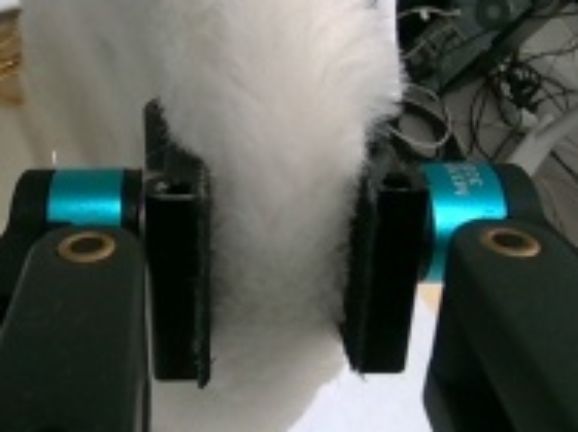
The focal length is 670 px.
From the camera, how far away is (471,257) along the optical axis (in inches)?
2.97

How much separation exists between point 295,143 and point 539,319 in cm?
4.1

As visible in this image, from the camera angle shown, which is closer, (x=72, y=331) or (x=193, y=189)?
(x=72, y=331)

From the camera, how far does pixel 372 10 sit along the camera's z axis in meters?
0.101

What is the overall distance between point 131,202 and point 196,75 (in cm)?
2.1

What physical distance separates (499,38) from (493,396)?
1.556 metres

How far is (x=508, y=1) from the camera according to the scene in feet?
4.822

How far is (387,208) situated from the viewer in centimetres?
9.0

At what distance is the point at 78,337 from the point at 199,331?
1.42 inches

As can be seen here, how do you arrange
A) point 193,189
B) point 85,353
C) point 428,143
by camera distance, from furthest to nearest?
point 428,143 → point 193,189 → point 85,353

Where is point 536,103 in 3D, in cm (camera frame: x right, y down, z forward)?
(63.5, -29.6, 182.2)

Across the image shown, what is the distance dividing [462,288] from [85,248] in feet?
0.137

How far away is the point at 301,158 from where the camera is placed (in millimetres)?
94

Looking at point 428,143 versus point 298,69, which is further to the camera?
point 428,143

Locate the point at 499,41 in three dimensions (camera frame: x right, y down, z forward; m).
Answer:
(0.460, -0.389, 1.537)

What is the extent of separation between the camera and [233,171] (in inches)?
3.70

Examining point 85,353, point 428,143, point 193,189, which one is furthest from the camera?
point 428,143

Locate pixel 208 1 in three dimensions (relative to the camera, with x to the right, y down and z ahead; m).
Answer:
(-0.011, -0.030, 0.092)

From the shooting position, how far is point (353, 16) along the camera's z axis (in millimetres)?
98

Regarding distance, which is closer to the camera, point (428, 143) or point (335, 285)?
point (335, 285)

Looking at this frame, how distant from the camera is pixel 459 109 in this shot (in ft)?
5.504

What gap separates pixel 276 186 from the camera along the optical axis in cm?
9.5
